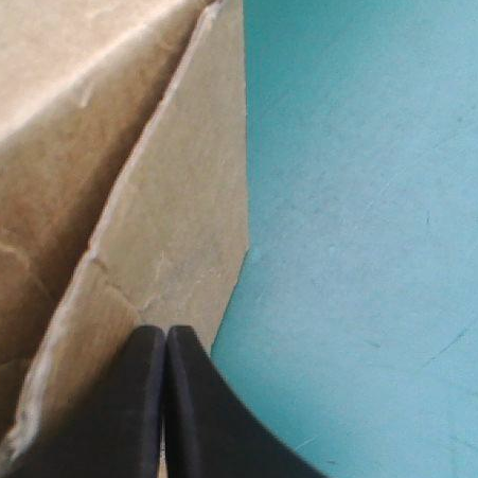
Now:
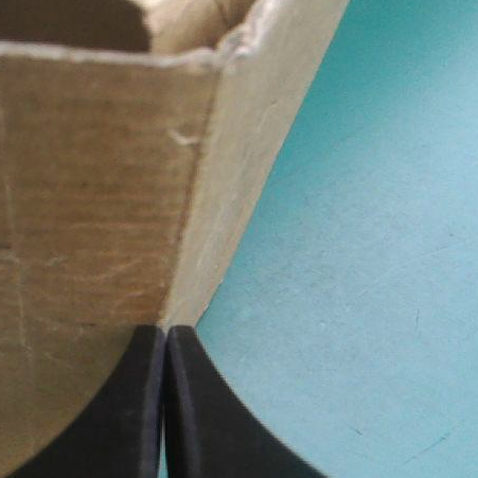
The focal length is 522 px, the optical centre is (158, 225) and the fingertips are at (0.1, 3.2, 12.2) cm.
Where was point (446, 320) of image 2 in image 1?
[459, 215]
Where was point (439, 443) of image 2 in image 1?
[457, 340]
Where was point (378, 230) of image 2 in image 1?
[380, 135]
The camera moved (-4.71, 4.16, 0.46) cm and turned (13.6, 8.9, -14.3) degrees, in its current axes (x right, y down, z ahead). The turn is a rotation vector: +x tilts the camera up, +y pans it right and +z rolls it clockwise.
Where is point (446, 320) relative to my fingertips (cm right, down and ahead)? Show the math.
Same point in image 1: (459, 215)
Lens distortion: small
With the camera's turn undone = (459, 215) rotated by (-13.6, -8.9, 14.3) degrees = (347, 399)
Disparity in x = 347 − 446 = -99 px
Pixels from centre = 347 − 158 = 189 px
Depth = (focal length × move right − pixels from centre × move ahead) / disparity = (522 × (-4.71) − 189 × 0.46) / (-99) = (-2458.62 − 86.94) / (-99) = -2545.56 / (-99) = 25.7 cm
Right of the camera ≈ 13.9 cm
Down from the camera ≈ 4.6 cm
Offset = (right, down, depth) − fingertips = (13.9, 4.6, 25.7) − (0.1, 3.2, 12.2) = (13.8, 1.4, 13.5) cm
Is that point where the fingertips would close? no
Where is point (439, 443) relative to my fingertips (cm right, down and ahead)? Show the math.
Same point in image 1: (457, 340)
Lens distortion: small
With the camera's turn undone = (457, 340) rotated by (-13.6, -8.9, 14.3) degrees = (328, 530)
Disparity in x = 328 − 439 = -111 px
Pixels from centre = 328 − 158 = 170 px
Depth = (focal length × move right − pixels from centre × move ahead) / disparity = (522 × (-4.71) − 170 × 0.46) / (-111) = (-2458.62 − 78.2) / (-111) = -2536.82 / (-111) = 22.9 cm
Right of the camera ≈ 12.1 cm
Down from the camera ≈ 9.5 cm
Offset = (right, down, depth) − fingertips = (12.1, 9.5, 22.9) − (0.1, 3.2, 12.2) = (12.0, 6.3, 10.7) cm
Is that point where the fingertips would close? no
